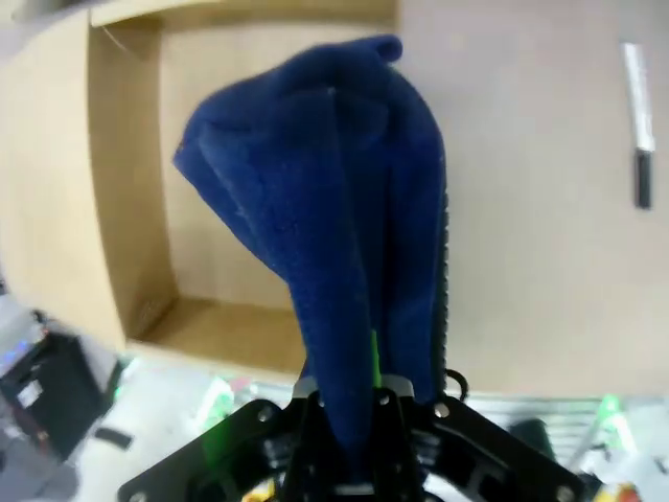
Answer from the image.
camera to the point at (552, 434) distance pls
20.7 in
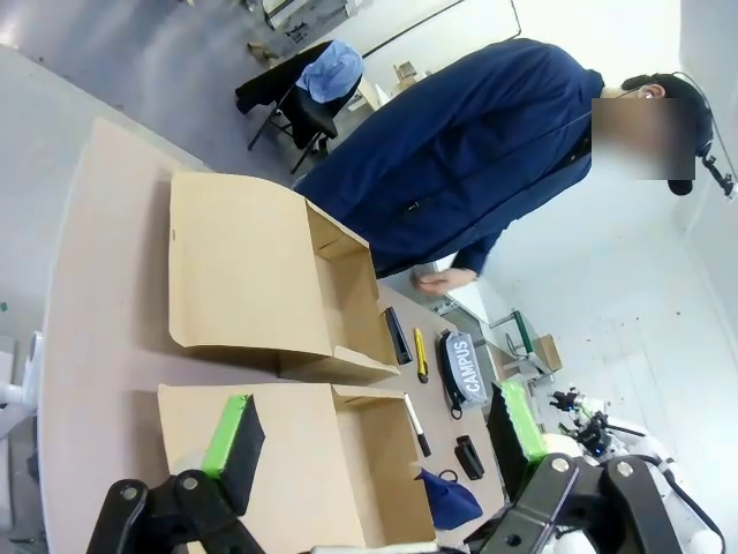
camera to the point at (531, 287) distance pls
142.8 in
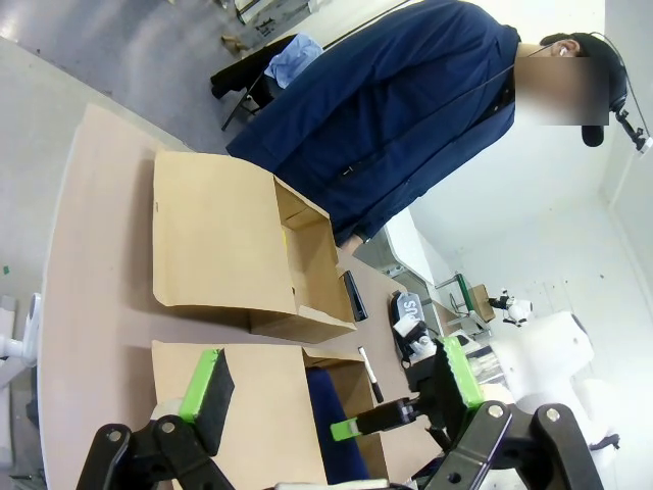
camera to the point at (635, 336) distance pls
94.9 in
